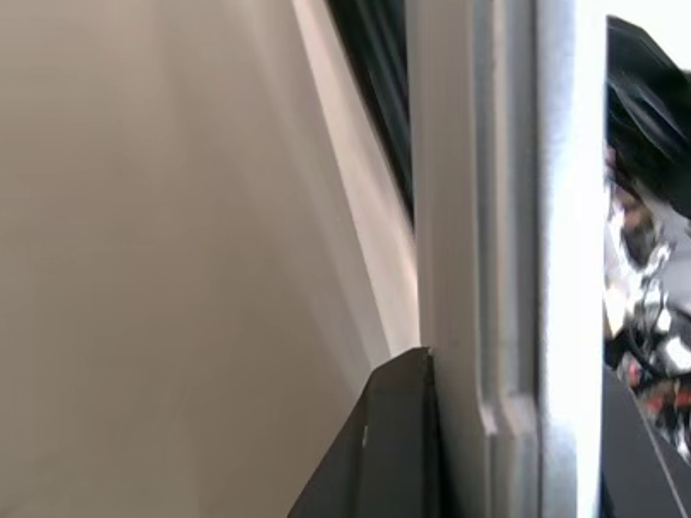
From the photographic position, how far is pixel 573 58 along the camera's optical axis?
56 mm

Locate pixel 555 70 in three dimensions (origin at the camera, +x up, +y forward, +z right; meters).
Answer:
(0.016, 0.056, 0.017)

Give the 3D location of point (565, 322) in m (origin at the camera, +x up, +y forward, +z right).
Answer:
(-0.005, 0.055, 0.019)

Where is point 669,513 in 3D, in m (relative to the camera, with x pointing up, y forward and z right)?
(-0.024, 0.059, 0.031)

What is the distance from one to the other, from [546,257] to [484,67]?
17mm

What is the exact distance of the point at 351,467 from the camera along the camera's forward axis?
2.69 inches

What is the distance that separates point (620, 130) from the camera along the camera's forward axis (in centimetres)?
29.8

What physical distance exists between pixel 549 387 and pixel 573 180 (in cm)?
1.8

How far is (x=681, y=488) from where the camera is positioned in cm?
6.3

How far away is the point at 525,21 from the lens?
0.056 metres

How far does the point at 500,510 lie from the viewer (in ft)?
0.185

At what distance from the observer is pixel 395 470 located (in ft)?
0.215

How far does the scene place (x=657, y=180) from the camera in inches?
11.90

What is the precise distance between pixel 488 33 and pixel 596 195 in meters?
0.017

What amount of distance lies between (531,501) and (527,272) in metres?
0.020

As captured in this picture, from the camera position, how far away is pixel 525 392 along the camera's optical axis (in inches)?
2.18
